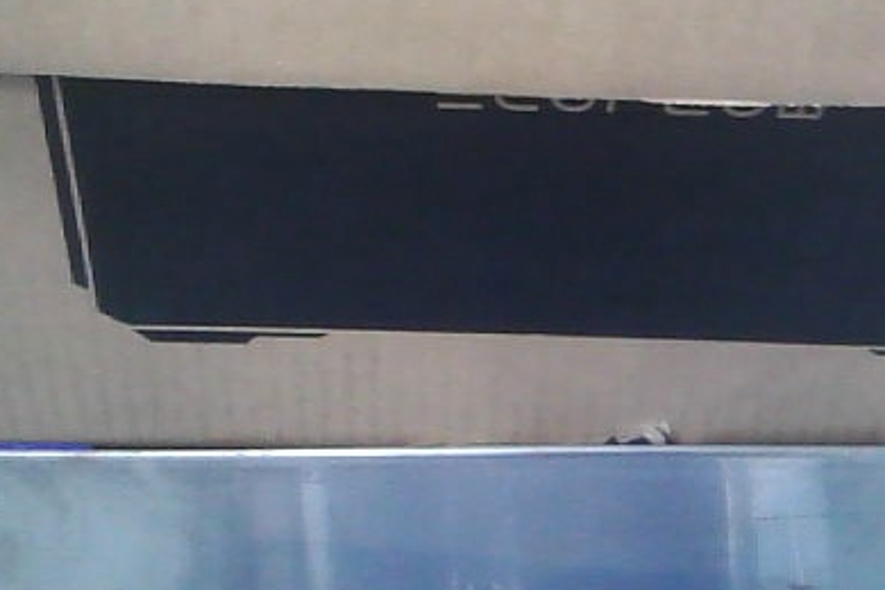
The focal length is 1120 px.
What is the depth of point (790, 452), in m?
0.29
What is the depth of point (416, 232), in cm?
25.9
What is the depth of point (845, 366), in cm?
28.1
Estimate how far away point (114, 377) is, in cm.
28.1
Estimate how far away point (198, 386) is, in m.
0.28
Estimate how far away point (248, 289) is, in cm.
26.7
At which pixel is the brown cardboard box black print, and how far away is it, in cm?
(280, 94), 24.0 cm
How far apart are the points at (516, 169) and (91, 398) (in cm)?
12.7
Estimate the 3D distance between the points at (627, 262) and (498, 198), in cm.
3.5
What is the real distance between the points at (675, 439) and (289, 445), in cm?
10.1
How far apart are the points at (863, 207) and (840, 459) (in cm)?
7.7
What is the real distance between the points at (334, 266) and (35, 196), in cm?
6.9
